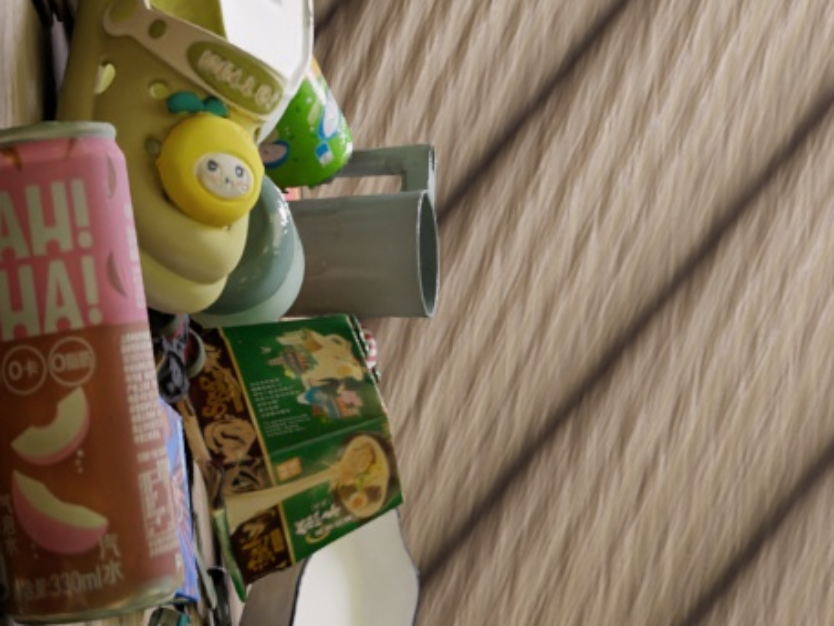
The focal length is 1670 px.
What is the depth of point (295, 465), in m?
0.85
